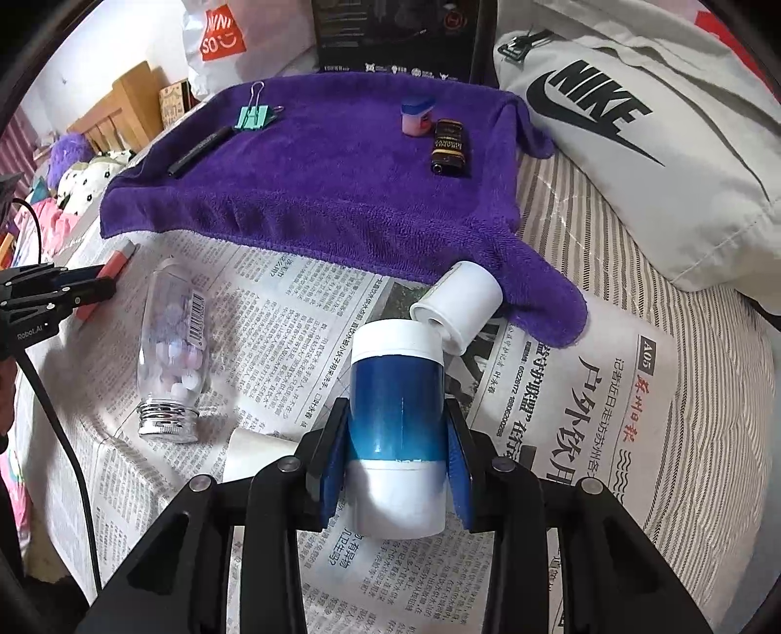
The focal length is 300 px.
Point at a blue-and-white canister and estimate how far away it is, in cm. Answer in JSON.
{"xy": [397, 450], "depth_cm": 8.9}
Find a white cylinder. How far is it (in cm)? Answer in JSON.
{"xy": [457, 307], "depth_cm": 11.6}
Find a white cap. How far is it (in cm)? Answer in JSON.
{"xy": [405, 337], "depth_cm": 10.2}
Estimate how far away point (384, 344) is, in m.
0.102
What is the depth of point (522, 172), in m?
0.197
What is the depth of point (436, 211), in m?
0.167
